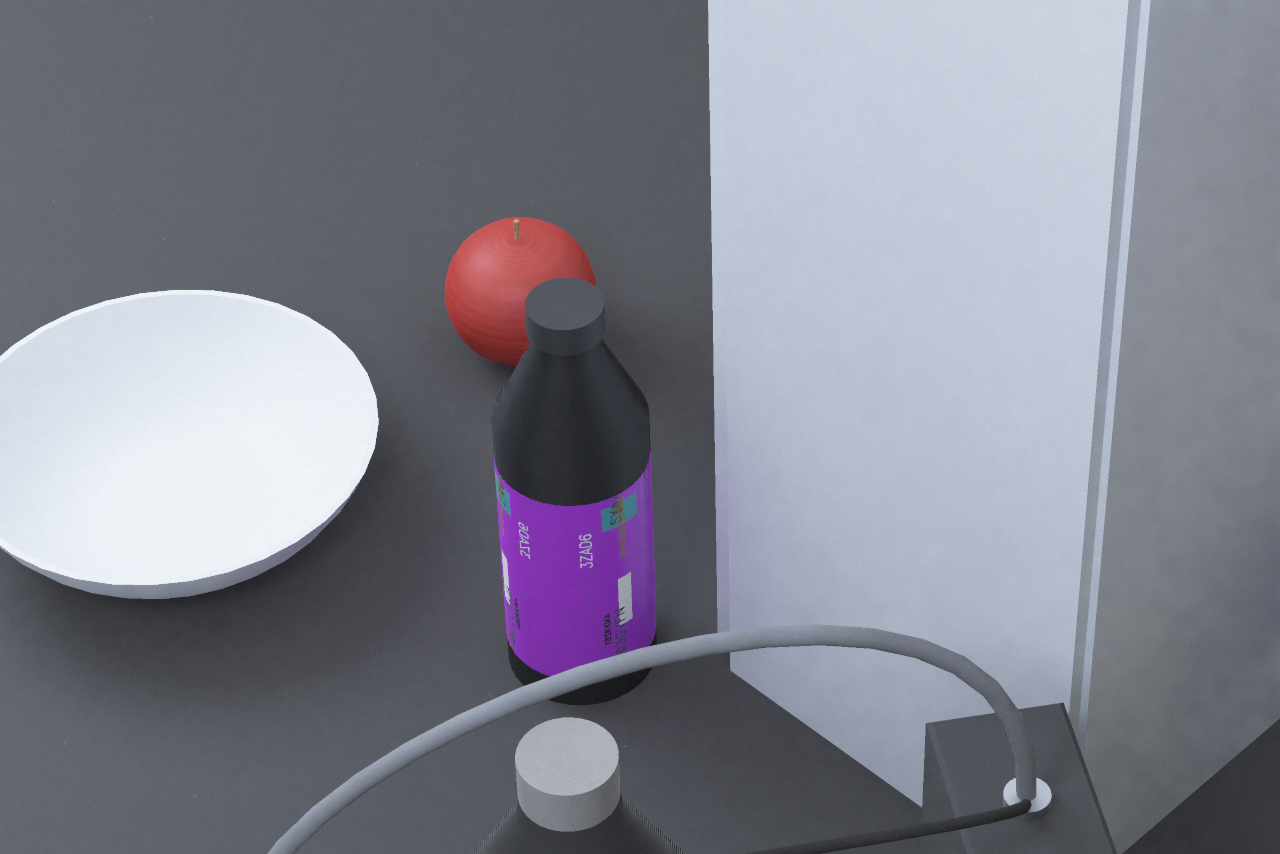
Estimate the distance that separates the bottle seen at x=574, y=497 and pixel x=294, y=65. Report lengths in m. 0.47
Which is nearest the camera out of the bottle seen at x=574, y=497 and pixel x=294, y=65? bottle seen at x=574, y=497
From the camera, how far is pixel x=151, y=425, in m? 1.60
Compute the depth of the bowl seen at x=177, y=441 in camera coordinates. Report lengths in m. 1.60
How far from the camera would you say pixel x=452, y=606 is, in m? 1.53
Depth reading at pixel x=1148, y=529, in m? 1.29
Distance of pixel x=133, y=598 from the lens, in m? 1.51
